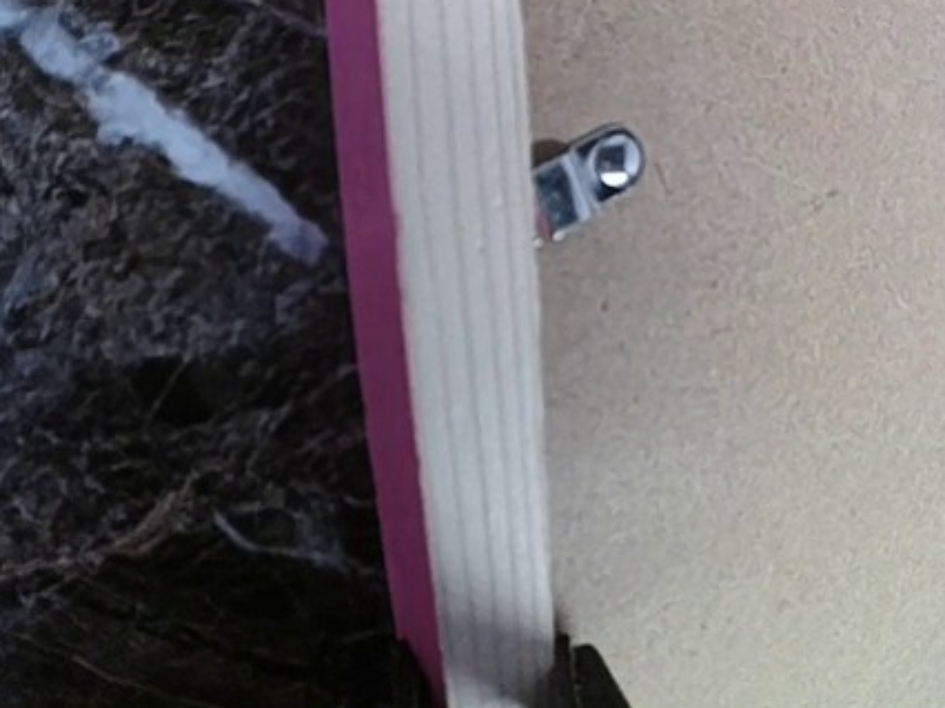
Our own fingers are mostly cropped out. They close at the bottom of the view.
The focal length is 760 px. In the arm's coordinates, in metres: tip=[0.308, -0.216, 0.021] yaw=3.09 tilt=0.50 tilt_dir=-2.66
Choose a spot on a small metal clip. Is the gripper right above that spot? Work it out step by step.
Small metal clip: pixel (600, 167)
Where the gripper would land: (486, 679)
Error right in the picture ≈ 0.014 m
Error up in the picture ≈ 0.067 m
Picture right, in the arm's axes = (cos(yaw), sin(yaw)) = (cos(3.09), sin(3.09)) = (-0.999, 0.052)
Picture up, in the arm's axes = (-sin(yaw), cos(yaw)) = (-0.052, -0.999)
Move = error right · picture right + error up · picture up = 0.014 · (-0.999, 0.052) + 0.067 · (-0.052, -0.999) = (-0.017, -0.066) m
New position = tip + move = (0.308, -0.216) + (-0.017, -0.066) = (0.291, -0.282) m
Distance to move = √((-0.017)² + (-0.066)²) = 0.068 m
Lined up (within 0.02 m)? 0.068 ≥ 0.02, so no
